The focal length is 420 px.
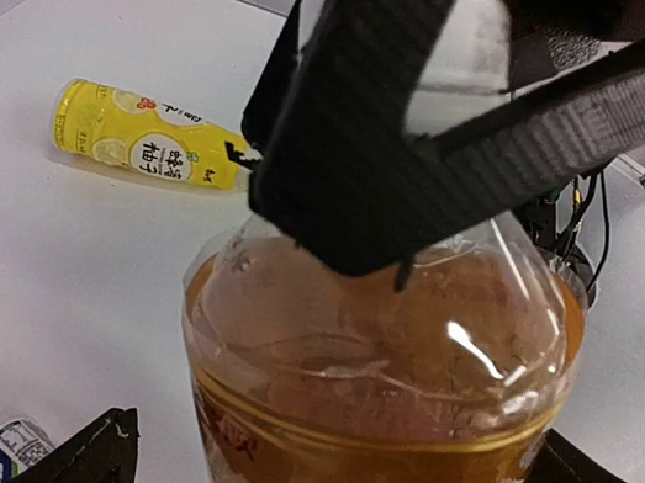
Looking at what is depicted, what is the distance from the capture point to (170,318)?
0.971 ft

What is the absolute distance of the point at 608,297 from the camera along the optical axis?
401 millimetres

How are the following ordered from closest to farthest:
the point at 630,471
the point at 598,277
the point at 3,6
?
the point at 630,471, the point at 598,277, the point at 3,6

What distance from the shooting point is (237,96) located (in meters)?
0.433

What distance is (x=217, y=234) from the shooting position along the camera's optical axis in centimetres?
34.1

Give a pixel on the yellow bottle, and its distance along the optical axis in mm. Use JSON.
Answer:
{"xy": [144, 138], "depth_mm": 309}

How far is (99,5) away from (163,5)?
0.098 m

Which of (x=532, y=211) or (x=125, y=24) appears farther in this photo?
(x=125, y=24)

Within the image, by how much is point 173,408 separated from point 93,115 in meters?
0.237

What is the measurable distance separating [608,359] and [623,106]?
0.442m

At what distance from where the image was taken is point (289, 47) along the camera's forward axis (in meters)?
0.067

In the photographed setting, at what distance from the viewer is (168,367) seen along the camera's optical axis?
0.277 meters

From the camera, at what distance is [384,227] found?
4.0cm

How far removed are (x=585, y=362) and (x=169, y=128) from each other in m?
0.439

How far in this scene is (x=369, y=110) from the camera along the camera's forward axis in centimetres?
3.5

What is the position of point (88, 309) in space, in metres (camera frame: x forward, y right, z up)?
(0.282, -0.177, -0.053)

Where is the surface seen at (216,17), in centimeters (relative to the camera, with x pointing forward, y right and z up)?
(50.8, -14.6, 30.7)

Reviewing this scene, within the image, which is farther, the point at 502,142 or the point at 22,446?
the point at 22,446
